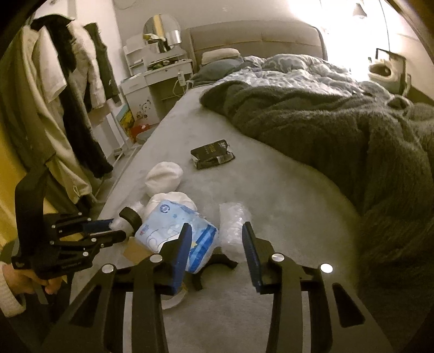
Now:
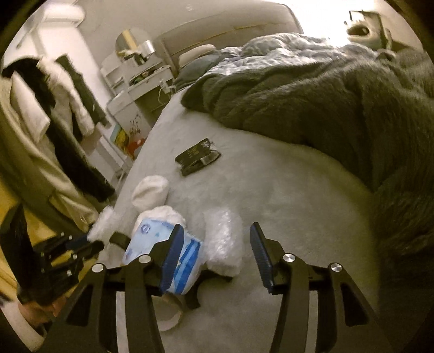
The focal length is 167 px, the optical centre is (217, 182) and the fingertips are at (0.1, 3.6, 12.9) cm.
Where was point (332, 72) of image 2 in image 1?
[349, 110]
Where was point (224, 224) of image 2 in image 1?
[240, 217]
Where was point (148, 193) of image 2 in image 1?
[164, 177]
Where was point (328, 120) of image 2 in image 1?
[336, 150]
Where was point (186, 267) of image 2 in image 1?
[202, 249]
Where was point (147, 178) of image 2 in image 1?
[163, 163]
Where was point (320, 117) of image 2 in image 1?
[330, 146]
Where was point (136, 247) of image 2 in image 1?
[153, 224]
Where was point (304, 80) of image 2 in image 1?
[324, 111]
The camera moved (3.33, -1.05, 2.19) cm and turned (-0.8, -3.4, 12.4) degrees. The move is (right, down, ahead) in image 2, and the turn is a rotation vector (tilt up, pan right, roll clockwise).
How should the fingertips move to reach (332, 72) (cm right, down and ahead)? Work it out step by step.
Match in image 1: (349, 110)
Lens distortion: too large to triangulate
Estimated depth ≈ 13.5 cm
Right of the camera ≈ 14.4 cm
Down from the camera ≈ -13.8 cm
From the fingertips = (right, down, depth) − fingertips = (14.4, -13.8, 13.5) − (0.1, 3.6, 12.9) = (14.3, -17.4, 0.6) cm
Between the fingers? no
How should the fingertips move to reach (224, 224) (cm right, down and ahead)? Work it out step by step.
Match in image 1: (240, 217)
Lens distortion: small
With the camera's turn undone = (240, 217) rotated by (0.8, 3.4, -12.4) degrees = (257, 208)
Parallax in x = 257 − 224 = 33 px
Pixels from centre = 257 − 217 = 40 px
Depth = (focal length × move right − pixels from centre × move ahead) / parallax = (167 × 3.33 − 40 × 2.19) / 33 = (556.11 − 87.6) / 33 = 468.51 / 33 = 14.2 cm
Right of the camera = (x − centre x) × depth / focal length = (224 − 217) × 14.2 / 167 = 0.6 cm
Down from the camera = (y − centre y) × depth / focal length = (224 − 182) × 14.2 / 167 = 3.6 cm
From the fingertips = (right, down, depth) − fingertips = (0.6, 3.6, 14.2) − (0.1, 3.6, 12.9) = (0.5, 0.0, 1.3) cm
Between the fingers? maybe
